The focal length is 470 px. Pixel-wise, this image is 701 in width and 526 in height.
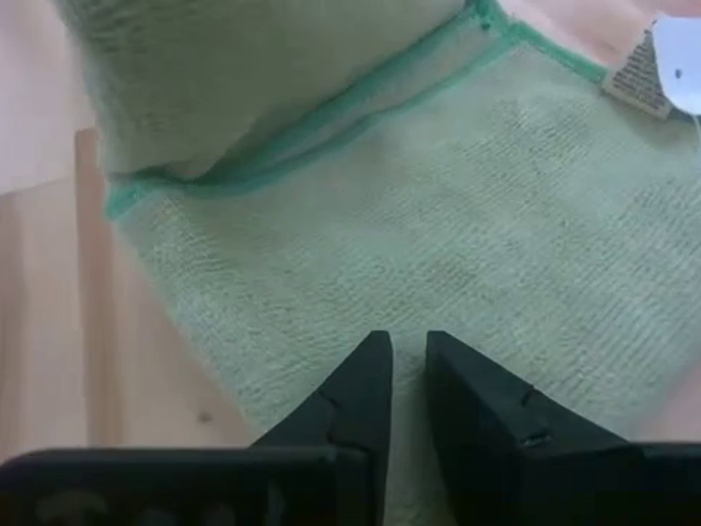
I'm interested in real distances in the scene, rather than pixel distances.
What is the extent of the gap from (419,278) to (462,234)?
0.020 m

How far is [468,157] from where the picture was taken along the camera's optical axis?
15.4cm

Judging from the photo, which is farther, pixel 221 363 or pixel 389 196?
pixel 389 196

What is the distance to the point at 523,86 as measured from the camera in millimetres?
172

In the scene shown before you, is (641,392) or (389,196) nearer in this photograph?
(641,392)

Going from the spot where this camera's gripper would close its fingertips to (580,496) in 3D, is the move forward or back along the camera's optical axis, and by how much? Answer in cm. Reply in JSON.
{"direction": "back", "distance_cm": 6.4}

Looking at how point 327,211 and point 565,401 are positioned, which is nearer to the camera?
point 565,401

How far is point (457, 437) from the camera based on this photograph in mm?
82

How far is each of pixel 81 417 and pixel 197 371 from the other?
30 millimetres

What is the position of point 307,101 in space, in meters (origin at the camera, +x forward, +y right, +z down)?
(0.159, -0.014, -0.054)

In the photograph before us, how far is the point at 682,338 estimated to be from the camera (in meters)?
0.117

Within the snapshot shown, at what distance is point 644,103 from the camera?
157 mm

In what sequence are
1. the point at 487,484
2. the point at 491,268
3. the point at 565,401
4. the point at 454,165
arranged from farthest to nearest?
1. the point at 454,165
2. the point at 491,268
3. the point at 565,401
4. the point at 487,484

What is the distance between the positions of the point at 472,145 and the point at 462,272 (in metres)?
0.051

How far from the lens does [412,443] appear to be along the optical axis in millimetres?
104

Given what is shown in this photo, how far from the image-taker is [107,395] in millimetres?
124

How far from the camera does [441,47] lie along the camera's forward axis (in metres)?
0.185

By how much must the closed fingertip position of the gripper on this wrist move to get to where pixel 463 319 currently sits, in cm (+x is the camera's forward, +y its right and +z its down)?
(1.4, 1.6, -0.5)

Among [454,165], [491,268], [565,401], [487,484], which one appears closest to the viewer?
[487,484]

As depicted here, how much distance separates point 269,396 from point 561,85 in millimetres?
148

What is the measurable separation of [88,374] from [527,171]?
14.1 cm

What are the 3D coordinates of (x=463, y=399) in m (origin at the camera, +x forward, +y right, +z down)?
(0.079, 0.019, 0.023)

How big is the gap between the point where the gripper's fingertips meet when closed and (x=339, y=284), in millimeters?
30

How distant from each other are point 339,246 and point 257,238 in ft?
0.078

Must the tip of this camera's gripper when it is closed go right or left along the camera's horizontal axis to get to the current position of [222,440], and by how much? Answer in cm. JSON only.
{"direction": "left", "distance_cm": 4.4}

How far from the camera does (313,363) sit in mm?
116

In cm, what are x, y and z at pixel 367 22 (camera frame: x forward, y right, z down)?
(15.6, 0.6, -7.9)
